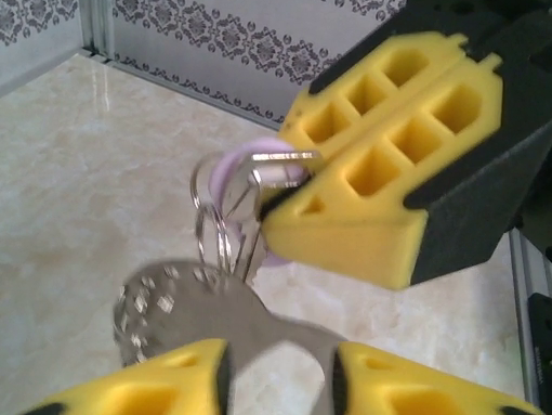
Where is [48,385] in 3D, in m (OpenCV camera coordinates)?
(-0.179, 0.140, 0.333)

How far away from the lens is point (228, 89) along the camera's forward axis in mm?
730

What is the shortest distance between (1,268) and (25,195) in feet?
0.31

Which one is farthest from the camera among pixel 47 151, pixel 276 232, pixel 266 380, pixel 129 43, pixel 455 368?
pixel 129 43

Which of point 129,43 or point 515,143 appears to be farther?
point 129,43

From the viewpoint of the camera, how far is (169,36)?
2.310 feet

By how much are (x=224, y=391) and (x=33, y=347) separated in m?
0.34

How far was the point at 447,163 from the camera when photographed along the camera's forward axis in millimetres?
88

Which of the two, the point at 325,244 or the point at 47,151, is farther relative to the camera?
the point at 47,151

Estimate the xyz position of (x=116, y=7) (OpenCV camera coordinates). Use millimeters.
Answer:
(-265, -333, 702)

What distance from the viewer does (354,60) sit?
0.363 ft

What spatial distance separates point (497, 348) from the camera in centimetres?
44.7

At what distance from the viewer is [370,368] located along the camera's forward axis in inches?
3.07

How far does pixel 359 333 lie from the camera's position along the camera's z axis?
16.75 inches

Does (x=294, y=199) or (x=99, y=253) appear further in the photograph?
(x=99, y=253)

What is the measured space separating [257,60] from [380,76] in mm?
611

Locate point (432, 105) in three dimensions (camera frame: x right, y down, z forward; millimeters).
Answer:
(35, -23, 95)

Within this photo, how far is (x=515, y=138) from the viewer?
8.3cm

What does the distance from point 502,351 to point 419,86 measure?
1.452 ft

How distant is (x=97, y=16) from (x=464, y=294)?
69.5cm

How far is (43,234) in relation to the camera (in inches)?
16.86

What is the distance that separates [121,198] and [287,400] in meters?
0.28

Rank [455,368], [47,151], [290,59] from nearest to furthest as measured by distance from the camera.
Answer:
[455,368] → [47,151] → [290,59]
